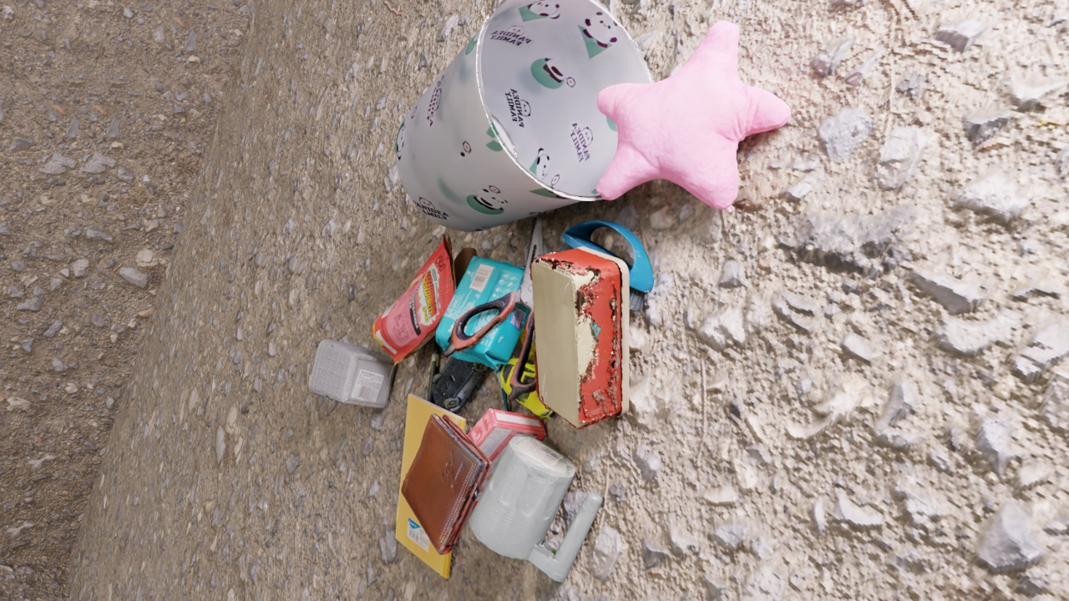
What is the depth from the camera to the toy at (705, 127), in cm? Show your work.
Edges: (597, 107), (791, 108)
Real span parallel to the image plane ≈ 18.7 cm
Span in the image = √((791 − 597)² + (108 − 107)²) = 194 px
Focal length ≈ 770 px
Distance = focal length × real span / span in the image = 770 × 18.7 / 194 = 74.2 cm
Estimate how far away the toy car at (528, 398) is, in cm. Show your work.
Edges: (515, 357), (538, 417)
Real span parallel to the image plane ≈ 7.5 cm
Span in the image = √((538 − 515)² + (417 − 357)²) = 64 px
Distance = focal length × real span / span in the image = 770 × 7.5 / 64 = 90.2 cm
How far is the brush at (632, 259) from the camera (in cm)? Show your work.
Edges: (564, 231), (642, 308)
Real span parallel to the image plane ≈ 11.7 cm
Span in the image = √((642 − 564)² + (308 − 231)²) = 110 px
Distance = focal length × real span / span in the image = 770 × 11.7 / 110 = 81.9 cm
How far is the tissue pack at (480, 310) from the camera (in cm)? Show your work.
Edges: (506, 262), (466, 361)
Real span parallel to the image plane ≈ 13.1 cm
Span in the image = √((506 − 466)² + (361 − 262)²) = 107 px
Distance = focal length × real span / span in the image = 770 × 13.1 / 107 = 94.3 cm
